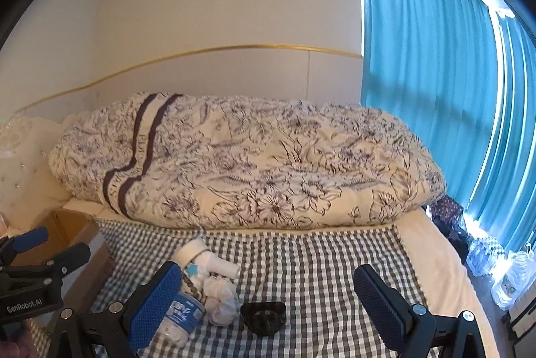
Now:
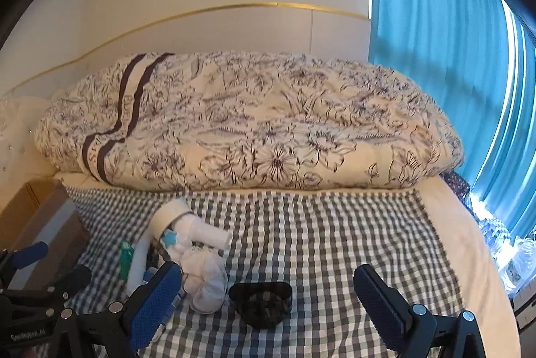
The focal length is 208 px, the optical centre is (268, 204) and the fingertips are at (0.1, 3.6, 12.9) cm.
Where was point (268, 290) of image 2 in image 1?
[268, 309]
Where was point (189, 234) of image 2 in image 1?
[207, 267]
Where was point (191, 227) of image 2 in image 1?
[208, 261]
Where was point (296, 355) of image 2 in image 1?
[289, 355]
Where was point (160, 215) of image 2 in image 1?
[184, 251]
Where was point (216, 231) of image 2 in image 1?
[228, 264]
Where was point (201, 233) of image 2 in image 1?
[216, 266]
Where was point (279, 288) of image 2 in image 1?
[277, 306]
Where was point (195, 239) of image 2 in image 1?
[211, 270]
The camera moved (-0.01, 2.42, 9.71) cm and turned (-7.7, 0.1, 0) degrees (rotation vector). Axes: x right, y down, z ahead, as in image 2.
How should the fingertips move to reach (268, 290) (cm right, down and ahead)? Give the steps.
Match in image 1: (268, 309)
Lens distortion: too large to triangulate
Estimated depth ≈ 21.7 cm
Right of the camera ≈ 0.0 cm
Down from the camera ≈ 9.6 cm
From the fingertips = (right, down, depth) − fingertips = (0.0, 9.6, 21.7) − (0.1, 3.6, 12.9) = (-0.1, 6.0, 8.8) cm
Between the fingers? no
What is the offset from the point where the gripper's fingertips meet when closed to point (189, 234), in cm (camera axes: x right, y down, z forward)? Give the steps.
Match in image 1: (207, 267)
Lens distortion: small
Without the rotation = (207, 267) rotated by (7.7, -0.1, 0) degrees = (208, 238)
Parallax in x = 208 − 189 = 19 px
Pixels from centre = 208 − 268 = -60 px
Depth = (focal length × move right − pixels from centre × move ahead) ÷ parallax = (208 × (-0.01) − (-60) × 9.71) ÷ 19 = (-2.08 − (-582.6)) ÷ 19 = 580.52 ÷ 19 = 30.6 cm
Right of the camera ≈ -12.3 cm
Down from the camera ≈ 4.8 cm
From the fingertips = (right, down, depth) − fingertips = (-12.3, 4.8, 30.6) − (0.1, 3.6, 12.9) = (-12.4, 1.2, 17.7) cm
Between the fingers? no
